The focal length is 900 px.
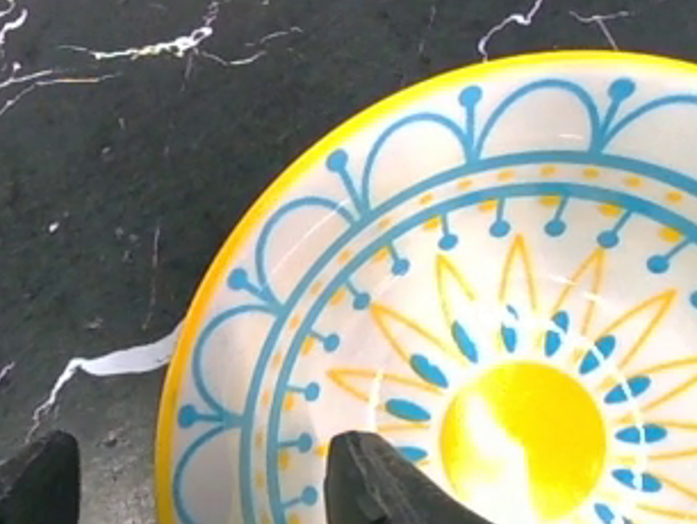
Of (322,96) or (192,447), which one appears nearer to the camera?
(192,447)

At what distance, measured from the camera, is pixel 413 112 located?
13.4cm

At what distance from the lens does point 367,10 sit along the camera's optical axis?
20.4 cm

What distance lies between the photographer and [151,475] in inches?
7.71

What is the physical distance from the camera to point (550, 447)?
173 millimetres

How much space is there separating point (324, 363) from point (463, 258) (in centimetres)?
3.2

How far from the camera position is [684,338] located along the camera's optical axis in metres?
0.161

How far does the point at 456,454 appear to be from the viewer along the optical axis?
0.572ft

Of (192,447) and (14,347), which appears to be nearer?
(192,447)

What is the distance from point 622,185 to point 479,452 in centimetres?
5.8

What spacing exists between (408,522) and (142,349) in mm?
114

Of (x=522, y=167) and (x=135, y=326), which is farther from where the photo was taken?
(x=135, y=326)

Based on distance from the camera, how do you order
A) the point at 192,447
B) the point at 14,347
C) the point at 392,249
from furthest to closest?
the point at 14,347, the point at 392,249, the point at 192,447

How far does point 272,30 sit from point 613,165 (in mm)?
89

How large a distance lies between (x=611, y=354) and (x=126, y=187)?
0.108m

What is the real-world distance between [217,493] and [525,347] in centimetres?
6.9

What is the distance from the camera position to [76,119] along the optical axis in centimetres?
20.2

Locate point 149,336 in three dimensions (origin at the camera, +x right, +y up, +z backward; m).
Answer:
(-0.045, -0.017, -0.198)

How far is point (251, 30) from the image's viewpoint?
203 mm

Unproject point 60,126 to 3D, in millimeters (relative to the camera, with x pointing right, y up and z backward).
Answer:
(-66, 31, -202)

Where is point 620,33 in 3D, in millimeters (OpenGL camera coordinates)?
(58, 48, -204)

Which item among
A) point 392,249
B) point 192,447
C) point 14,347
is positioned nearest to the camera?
point 192,447

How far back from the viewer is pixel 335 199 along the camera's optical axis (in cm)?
14.0
